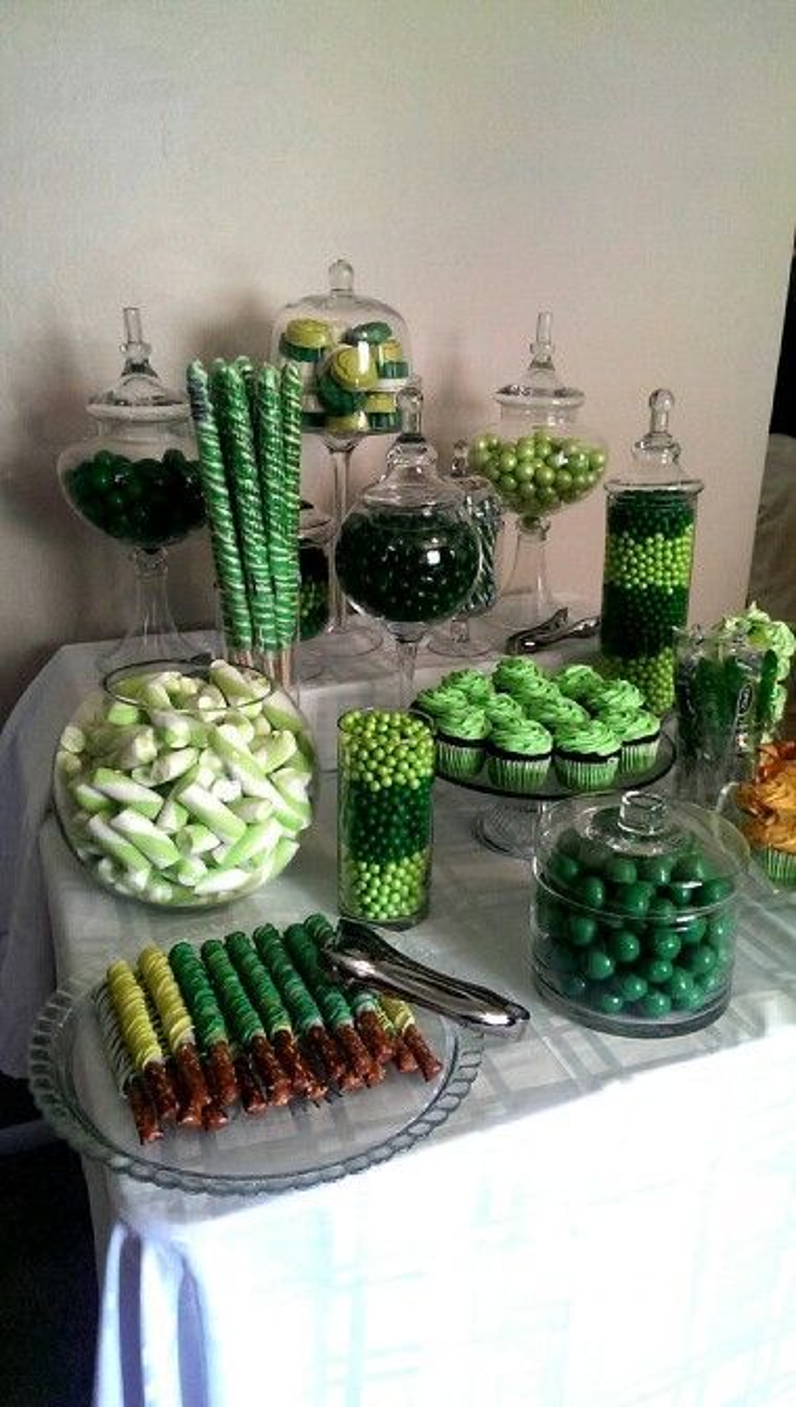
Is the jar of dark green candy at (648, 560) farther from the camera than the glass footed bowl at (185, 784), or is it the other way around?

the jar of dark green candy

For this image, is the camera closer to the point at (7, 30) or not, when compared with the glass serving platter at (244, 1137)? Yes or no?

no

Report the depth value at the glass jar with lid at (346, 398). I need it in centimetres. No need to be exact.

171 cm

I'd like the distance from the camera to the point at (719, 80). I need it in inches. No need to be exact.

80 in

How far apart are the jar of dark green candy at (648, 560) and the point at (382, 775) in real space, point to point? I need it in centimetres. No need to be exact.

53 cm

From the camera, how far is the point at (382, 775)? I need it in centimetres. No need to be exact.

134 cm

